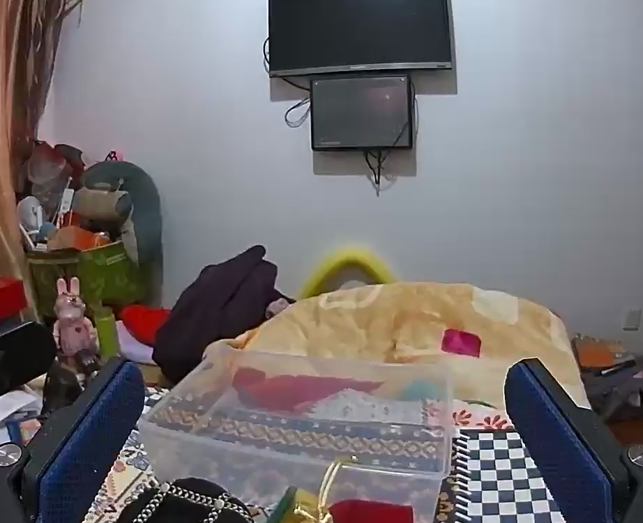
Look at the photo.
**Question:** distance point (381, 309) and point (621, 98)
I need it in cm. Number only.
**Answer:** 139.4

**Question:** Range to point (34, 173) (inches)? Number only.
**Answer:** 71.0

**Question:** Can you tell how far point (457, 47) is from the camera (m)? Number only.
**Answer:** 1.492

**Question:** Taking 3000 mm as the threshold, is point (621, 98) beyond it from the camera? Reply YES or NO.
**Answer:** NO.

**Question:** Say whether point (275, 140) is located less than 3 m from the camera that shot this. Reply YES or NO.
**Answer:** YES.

